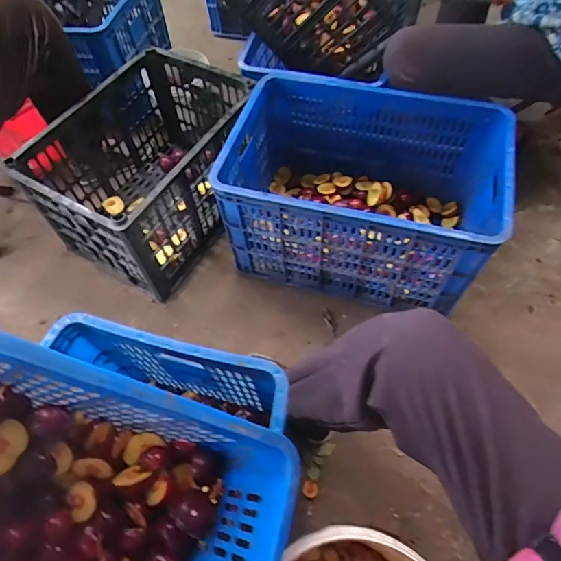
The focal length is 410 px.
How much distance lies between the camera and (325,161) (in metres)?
1.090

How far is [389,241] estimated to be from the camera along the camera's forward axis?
2.499 feet

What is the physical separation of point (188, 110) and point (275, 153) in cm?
29.1

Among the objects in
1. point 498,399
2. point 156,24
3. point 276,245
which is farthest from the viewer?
point 156,24

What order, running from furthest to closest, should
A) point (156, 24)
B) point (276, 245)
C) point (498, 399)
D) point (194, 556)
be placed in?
1. point (156, 24)
2. point (276, 245)
3. point (194, 556)
4. point (498, 399)

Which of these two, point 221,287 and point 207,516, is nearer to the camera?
point 207,516

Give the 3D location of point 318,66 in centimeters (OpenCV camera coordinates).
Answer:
(10.3, -57.9, 110.1)

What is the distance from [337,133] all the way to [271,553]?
0.882 m

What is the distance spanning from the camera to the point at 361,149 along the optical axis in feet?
3.400

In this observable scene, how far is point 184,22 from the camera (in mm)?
1715

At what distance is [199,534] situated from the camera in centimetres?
49.6

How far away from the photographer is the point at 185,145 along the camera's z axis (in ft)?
4.076

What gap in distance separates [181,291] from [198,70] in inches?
21.75

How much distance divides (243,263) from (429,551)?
2.213ft

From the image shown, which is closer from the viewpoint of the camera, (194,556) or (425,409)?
(425,409)

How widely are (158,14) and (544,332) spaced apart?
1.419 meters

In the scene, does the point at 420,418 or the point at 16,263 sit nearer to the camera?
the point at 420,418

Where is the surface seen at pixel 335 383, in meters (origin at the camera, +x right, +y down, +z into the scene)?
(0.082, 0.153, 0.602)

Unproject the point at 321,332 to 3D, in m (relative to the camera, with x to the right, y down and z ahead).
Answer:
(0.094, 0.119, 0.925)

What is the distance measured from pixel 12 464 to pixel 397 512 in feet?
2.050

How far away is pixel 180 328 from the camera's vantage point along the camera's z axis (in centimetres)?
95.4

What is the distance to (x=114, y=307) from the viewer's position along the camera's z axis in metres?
0.948

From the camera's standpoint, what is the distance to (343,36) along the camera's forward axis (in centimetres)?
111.9
